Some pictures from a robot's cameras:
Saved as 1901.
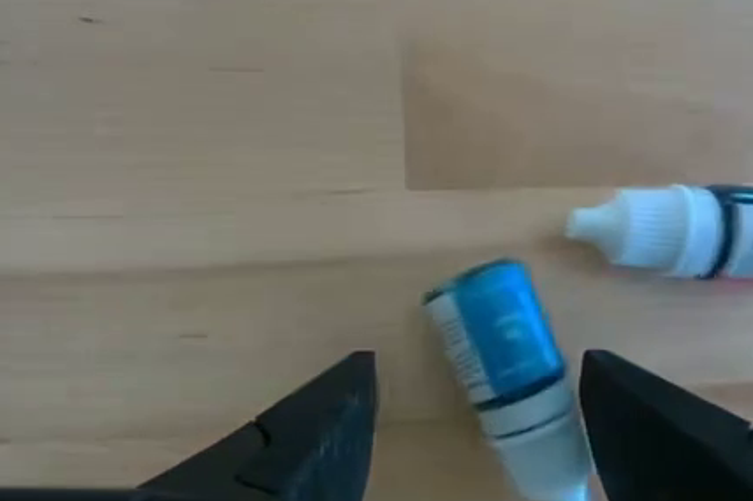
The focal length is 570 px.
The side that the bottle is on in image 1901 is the right.
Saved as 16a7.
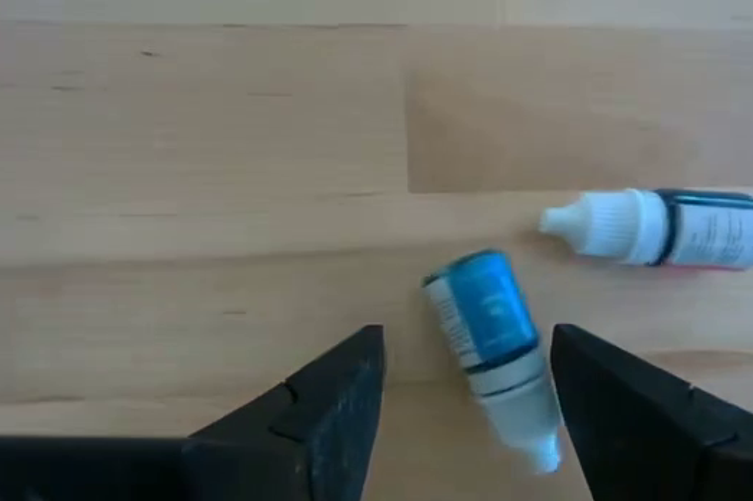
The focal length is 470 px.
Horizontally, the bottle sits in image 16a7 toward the right.
